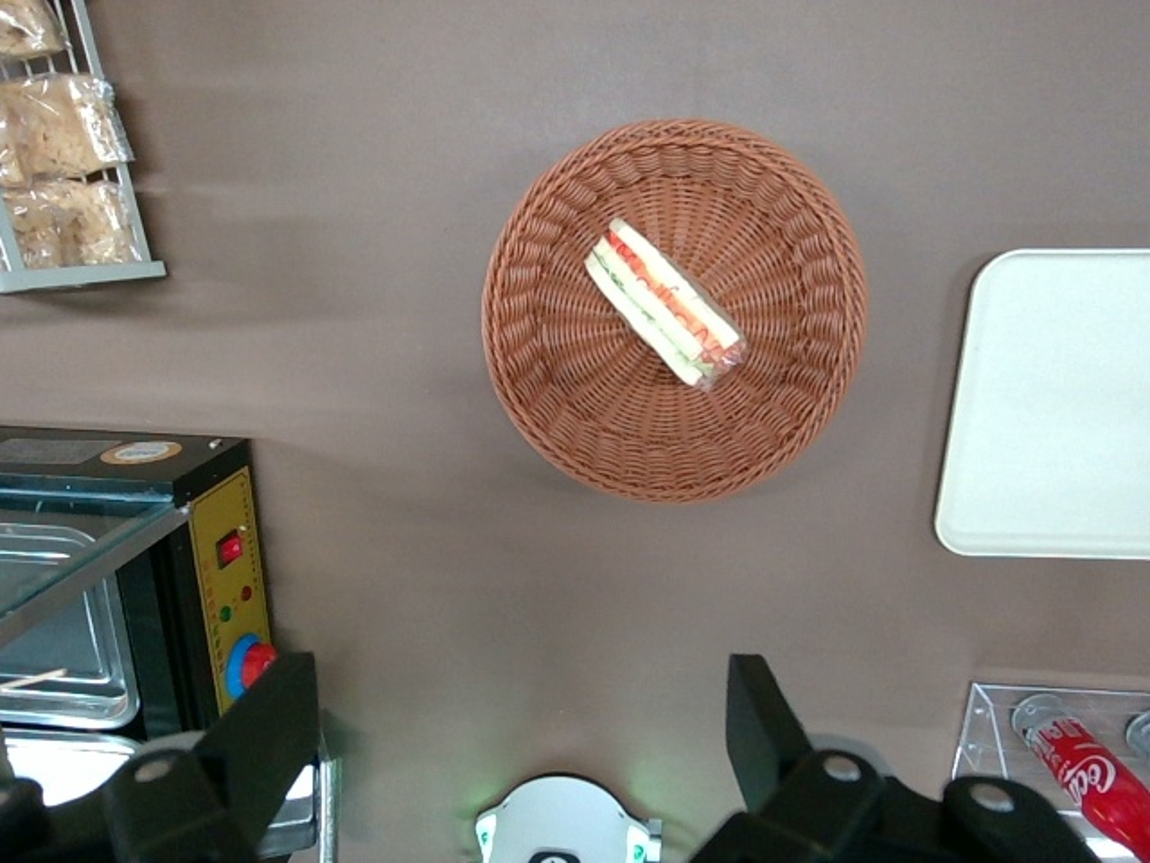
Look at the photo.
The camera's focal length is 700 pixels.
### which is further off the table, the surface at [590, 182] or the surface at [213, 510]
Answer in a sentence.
It's the surface at [213, 510].

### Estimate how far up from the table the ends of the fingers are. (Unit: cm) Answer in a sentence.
The drop is 45.8cm.

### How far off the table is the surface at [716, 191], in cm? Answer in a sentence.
Its height is 1.5cm.

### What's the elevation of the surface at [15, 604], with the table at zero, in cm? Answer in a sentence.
Its height is 27.5cm.

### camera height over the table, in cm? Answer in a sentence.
The camera is at 59.7cm.

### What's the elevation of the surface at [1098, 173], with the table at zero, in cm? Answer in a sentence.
Its height is 0.0cm.

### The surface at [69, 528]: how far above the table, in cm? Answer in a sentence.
It's 13.3cm up.

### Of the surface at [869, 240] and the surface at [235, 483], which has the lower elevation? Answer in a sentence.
The surface at [869, 240] is lower.

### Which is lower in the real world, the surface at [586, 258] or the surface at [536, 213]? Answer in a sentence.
It's the surface at [586, 258].

